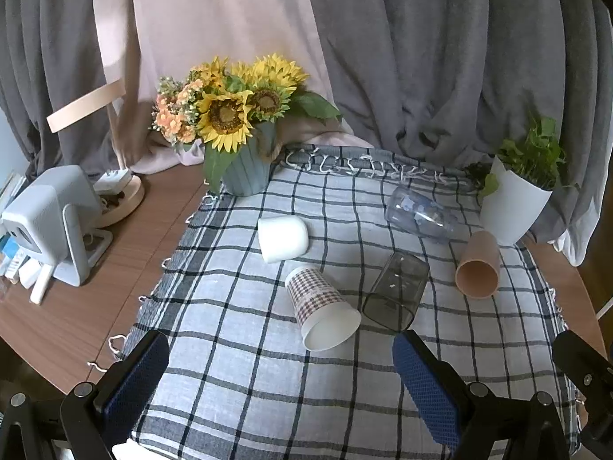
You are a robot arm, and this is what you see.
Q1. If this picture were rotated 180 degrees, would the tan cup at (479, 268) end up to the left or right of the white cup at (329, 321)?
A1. left

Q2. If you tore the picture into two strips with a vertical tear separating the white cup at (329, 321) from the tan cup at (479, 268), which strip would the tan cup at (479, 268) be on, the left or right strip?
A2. right

